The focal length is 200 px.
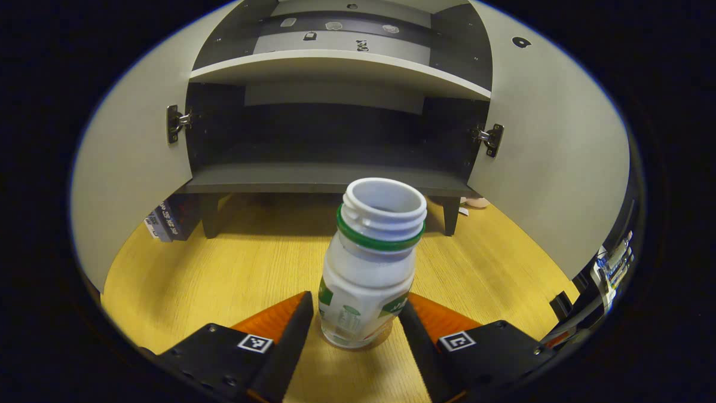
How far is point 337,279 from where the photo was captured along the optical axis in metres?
0.09

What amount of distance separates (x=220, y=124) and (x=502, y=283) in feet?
2.04

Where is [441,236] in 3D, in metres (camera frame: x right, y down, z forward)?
(0.163, 0.076, 0.342)

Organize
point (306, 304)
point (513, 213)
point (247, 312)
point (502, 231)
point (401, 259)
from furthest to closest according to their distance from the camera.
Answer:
point (502, 231) → point (513, 213) → point (247, 312) → point (306, 304) → point (401, 259)

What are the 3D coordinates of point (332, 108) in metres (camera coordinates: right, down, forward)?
(-0.061, -0.254, 0.407)

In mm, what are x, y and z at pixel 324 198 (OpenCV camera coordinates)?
(-72, -8, 412)

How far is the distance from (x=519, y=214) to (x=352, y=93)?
0.44 meters

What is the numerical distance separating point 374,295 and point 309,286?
170 mm

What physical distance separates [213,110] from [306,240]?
0.32m

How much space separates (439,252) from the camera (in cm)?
30.3

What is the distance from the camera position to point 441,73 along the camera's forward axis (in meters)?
0.18

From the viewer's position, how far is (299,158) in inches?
12.39

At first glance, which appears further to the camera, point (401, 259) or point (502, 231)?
point (502, 231)

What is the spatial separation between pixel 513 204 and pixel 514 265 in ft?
0.66

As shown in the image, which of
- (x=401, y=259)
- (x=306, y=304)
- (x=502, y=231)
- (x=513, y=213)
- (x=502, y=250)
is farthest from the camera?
(x=502, y=231)

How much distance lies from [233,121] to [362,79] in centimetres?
29.3

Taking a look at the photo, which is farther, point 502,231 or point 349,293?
point 502,231

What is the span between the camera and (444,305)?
20.7cm

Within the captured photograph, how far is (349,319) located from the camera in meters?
0.10

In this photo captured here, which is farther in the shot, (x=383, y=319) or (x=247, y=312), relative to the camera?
(x=247, y=312)

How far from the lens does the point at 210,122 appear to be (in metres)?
0.23

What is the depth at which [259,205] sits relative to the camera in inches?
14.24

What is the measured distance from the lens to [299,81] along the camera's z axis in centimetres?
34.3
